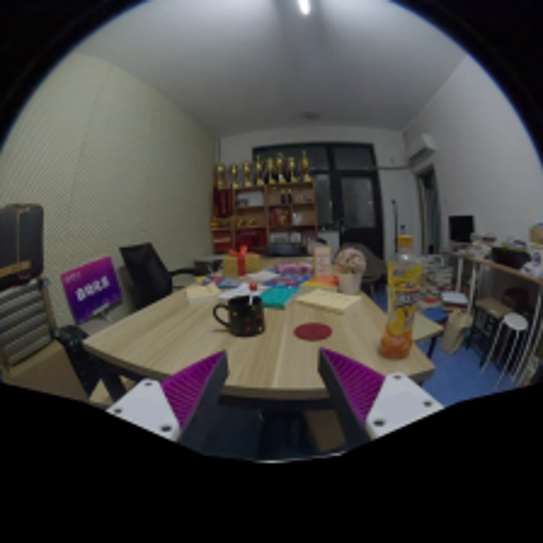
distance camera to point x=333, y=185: 3.526 metres
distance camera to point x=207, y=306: 0.681 metres
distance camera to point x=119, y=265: 1.680 metres
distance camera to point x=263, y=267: 1.298 metres
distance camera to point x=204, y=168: 3.311 metres
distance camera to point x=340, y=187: 3.512 metres
